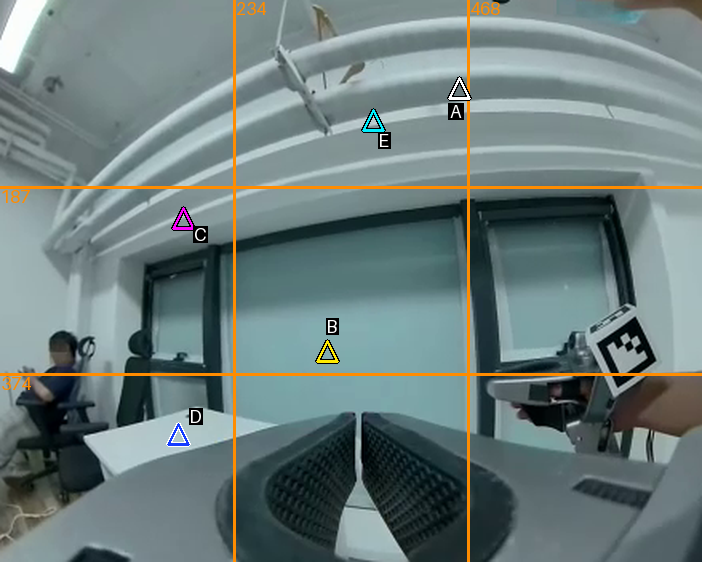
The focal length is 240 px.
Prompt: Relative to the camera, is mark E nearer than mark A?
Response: No.

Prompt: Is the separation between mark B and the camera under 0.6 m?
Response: No.

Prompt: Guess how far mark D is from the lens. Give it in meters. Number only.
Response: 0.751

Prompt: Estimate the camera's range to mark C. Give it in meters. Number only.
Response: 1.437

